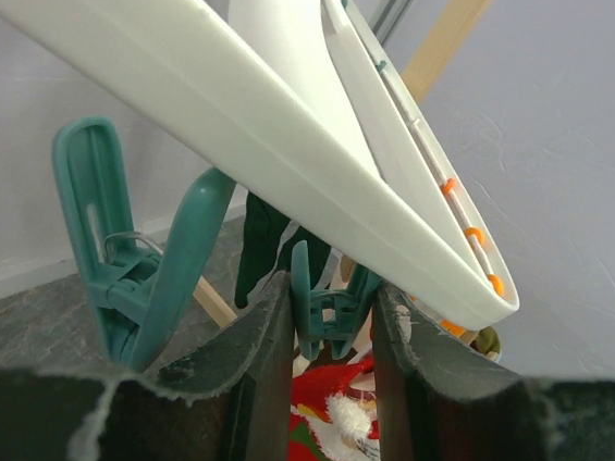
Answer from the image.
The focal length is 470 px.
Operator: Straight-line distance, pixel x=587, y=65 to pixel x=91, y=55? In inches, please.
Robot: ~25.3 inches
Operator: For the log: distance between pixel x=98, y=49 and pixel x=232, y=366? In inches, please.
Robot: ~2.1 inches
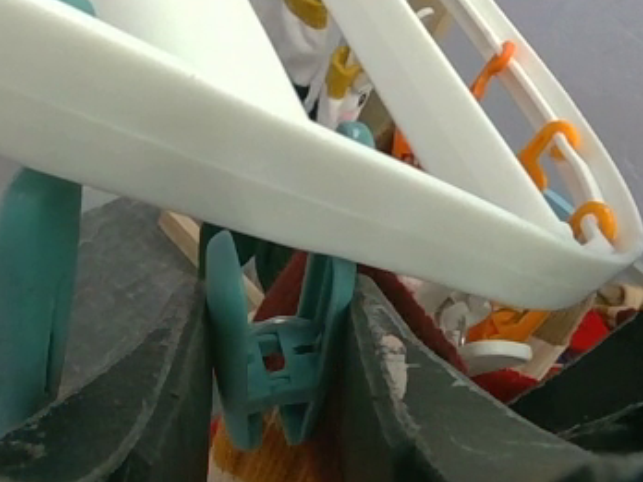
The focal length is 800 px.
Operator: Straight-line distance, pixel x=145, y=266 to pixel x=124, y=322? In inches, please.
Robot: ~2.3 inches
Operator: For the log: distance between pixel x=309, y=246 and pixel x=623, y=141? In inches, please.
Robot: ~26.4 inches
